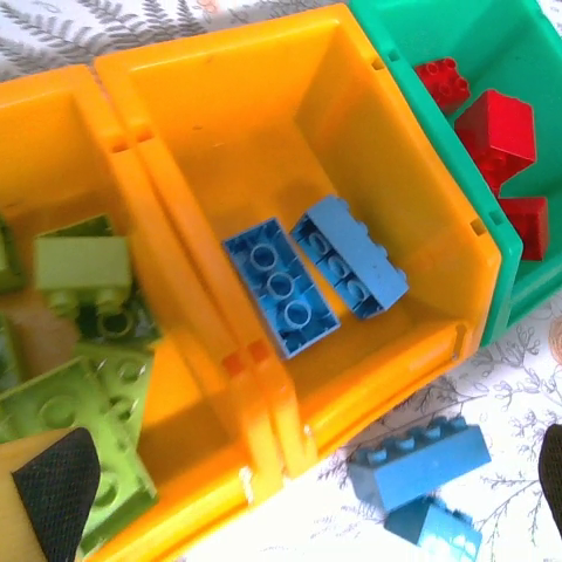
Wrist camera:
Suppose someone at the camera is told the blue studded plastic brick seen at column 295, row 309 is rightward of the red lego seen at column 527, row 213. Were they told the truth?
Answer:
no
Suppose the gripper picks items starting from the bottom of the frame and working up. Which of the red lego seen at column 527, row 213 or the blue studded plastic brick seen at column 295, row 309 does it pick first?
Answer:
the blue studded plastic brick
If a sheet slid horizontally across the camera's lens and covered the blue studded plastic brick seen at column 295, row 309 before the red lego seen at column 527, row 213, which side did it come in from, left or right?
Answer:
left
